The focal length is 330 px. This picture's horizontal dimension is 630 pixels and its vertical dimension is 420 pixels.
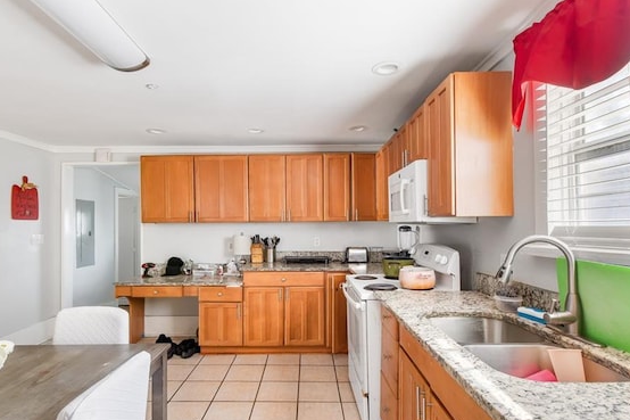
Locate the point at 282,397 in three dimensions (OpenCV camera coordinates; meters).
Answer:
(-0.26, 1.47, 2.53)

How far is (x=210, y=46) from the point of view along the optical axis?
1837mm

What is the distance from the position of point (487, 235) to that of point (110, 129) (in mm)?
3542

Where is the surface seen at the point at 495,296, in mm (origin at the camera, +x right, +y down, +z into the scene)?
(956, 463, 1798)

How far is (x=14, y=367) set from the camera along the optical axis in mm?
1374

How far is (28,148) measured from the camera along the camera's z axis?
12.2 feet

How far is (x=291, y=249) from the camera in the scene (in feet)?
13.7

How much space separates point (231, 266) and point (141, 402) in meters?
2.82

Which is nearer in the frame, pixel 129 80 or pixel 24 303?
pixel 129 80

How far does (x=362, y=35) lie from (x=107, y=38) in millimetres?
1270

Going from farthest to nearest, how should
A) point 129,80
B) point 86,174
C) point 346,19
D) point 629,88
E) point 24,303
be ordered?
1. point 86,174
2. point 24,303
3. point 129,80
4. point 346,19
5. point 629,88

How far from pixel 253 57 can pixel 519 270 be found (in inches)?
74.6

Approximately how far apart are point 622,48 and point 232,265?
3.59 m

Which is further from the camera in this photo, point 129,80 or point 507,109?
point 129,80

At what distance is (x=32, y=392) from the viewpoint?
3.84 ft

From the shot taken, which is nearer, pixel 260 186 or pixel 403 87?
pixel 403 87

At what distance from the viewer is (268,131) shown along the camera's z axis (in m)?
3.51

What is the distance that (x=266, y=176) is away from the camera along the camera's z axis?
387 centimetres

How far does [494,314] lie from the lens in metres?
1.63

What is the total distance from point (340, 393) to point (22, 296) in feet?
12.0

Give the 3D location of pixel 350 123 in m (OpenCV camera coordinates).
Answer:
(0.34, -0.84, 3.31)

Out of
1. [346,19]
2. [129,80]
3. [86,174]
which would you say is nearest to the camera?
[346,19]

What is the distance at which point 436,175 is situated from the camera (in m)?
2.05
